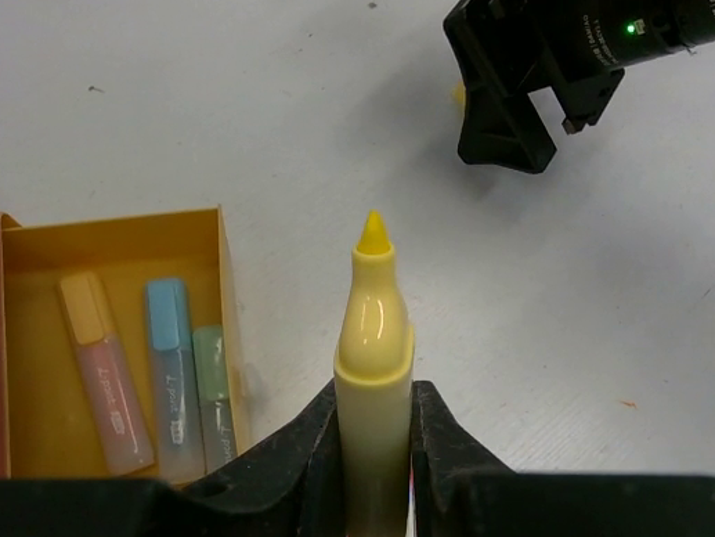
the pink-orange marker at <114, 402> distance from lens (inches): 11.4
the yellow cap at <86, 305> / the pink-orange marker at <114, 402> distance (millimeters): 56
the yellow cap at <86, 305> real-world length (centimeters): 4.0
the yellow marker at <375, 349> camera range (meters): 0.095
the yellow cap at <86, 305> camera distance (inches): 11.7
